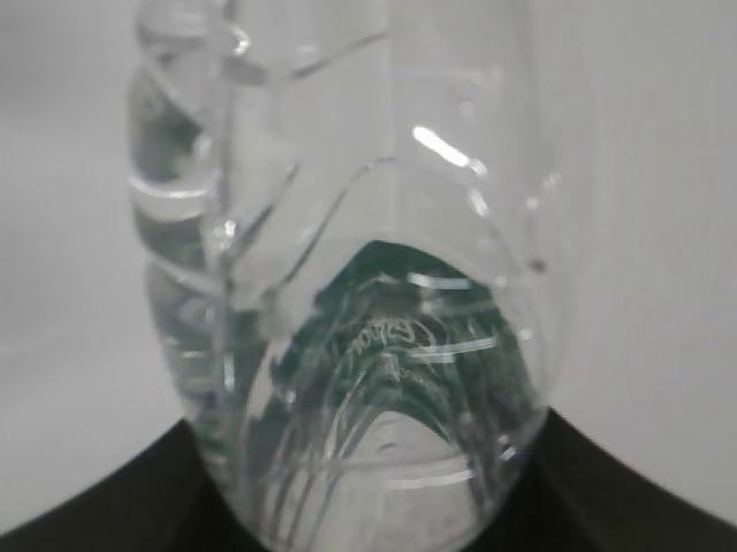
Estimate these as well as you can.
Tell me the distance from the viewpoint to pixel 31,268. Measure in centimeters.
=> 22 cm or so.
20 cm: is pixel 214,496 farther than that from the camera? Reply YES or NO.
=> NO.
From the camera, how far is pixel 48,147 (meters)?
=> Roughly 0.22 m.
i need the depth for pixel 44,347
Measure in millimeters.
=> Looks like 232 mm.
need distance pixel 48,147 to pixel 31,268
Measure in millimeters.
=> 47 mm or so.
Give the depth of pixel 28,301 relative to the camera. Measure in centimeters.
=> Pixel 28,301 sits about 22 cm away.
